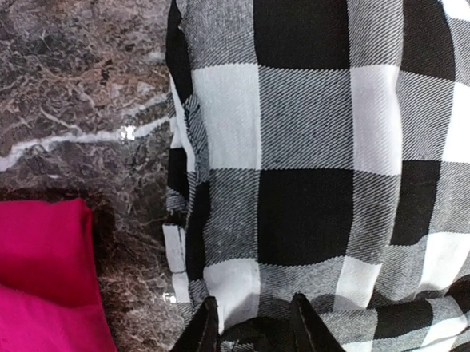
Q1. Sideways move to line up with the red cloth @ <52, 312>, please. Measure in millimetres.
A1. 71 mm left

